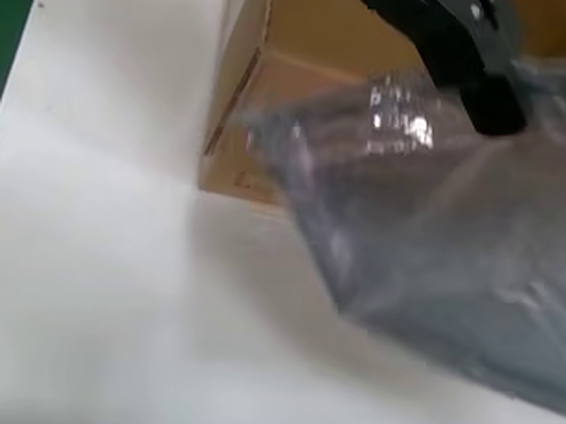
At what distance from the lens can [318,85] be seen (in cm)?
38.6

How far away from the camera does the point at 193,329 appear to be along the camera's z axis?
470 mm

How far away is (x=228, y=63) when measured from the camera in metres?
0.474

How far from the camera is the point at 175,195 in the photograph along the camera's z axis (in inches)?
19.88

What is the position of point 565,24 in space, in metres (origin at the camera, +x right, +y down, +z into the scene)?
(0.252, -0.169, 0.622)

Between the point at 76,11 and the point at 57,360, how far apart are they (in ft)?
0.831

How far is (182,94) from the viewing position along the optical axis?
21.28 inches

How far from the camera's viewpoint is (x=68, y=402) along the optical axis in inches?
16.95

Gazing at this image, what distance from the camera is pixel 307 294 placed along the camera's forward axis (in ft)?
1.658

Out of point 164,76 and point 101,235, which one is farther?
point 164,76

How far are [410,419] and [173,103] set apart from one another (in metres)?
0.281

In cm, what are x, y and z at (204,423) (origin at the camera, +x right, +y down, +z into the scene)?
(-4.7, 13.0, 44.9)

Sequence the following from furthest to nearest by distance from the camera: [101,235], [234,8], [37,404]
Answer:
[234,8]
[101,235]
[37,404]

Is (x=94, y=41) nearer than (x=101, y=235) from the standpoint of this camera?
No

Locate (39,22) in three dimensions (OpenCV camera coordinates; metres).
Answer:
(-0.168, -0.132, 0.525)

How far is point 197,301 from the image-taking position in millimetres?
478

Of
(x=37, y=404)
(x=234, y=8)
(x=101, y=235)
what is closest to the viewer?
(x=37, y=404)

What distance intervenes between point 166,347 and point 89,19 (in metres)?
0.248

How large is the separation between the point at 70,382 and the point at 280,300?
14.2cm

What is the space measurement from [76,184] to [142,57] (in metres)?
0.115

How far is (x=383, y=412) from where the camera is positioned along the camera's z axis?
0.487 m

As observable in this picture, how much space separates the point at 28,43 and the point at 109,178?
0.113 meters

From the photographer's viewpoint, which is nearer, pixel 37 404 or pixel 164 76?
pixel 37 404
